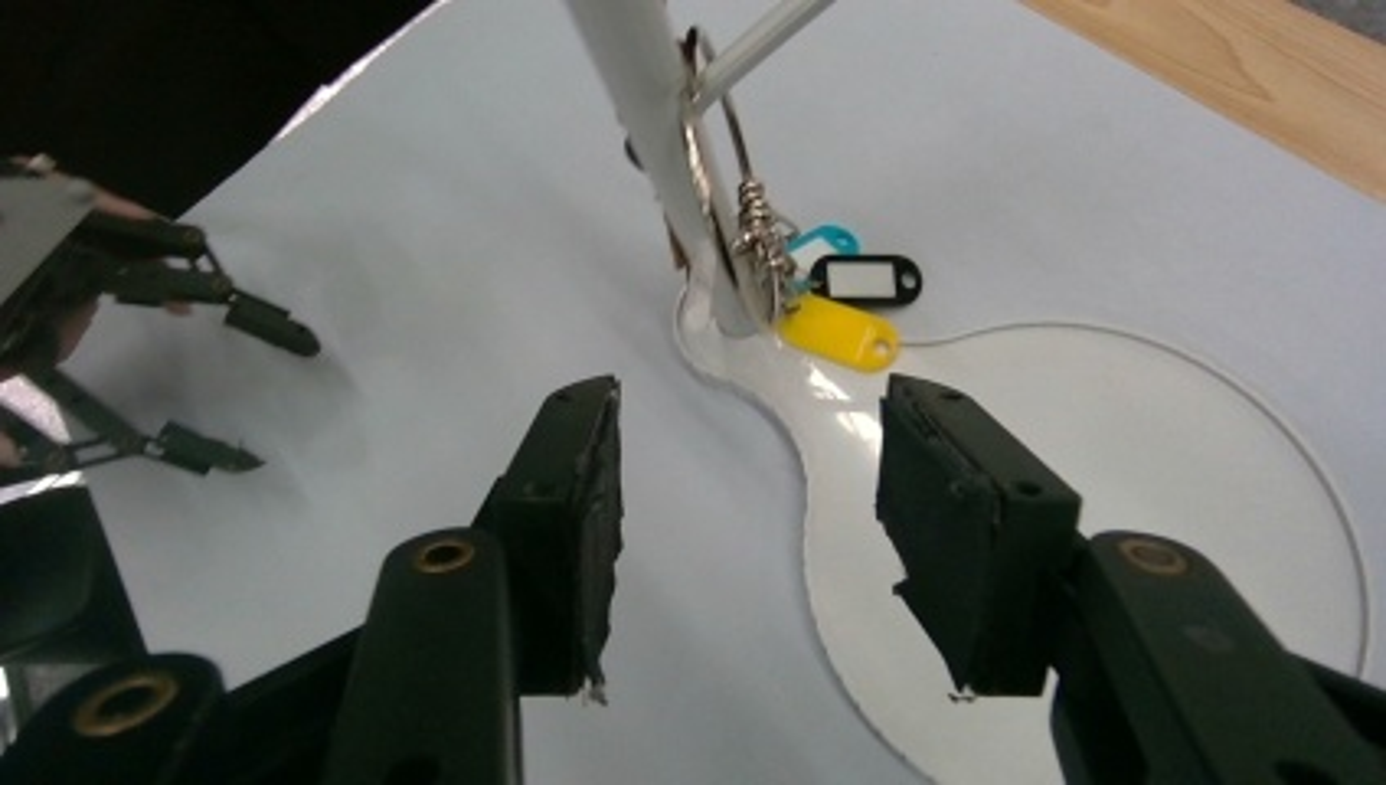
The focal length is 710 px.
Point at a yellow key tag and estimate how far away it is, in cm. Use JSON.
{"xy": [841, 328], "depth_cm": 27.9}
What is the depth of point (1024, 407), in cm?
25.6
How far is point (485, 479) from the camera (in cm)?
31.1
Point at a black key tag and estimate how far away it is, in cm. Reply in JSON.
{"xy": [867, 276], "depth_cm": 29.2}
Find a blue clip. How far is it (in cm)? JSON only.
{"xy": [825, 240], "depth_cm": 30.5}
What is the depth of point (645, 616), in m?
0.275
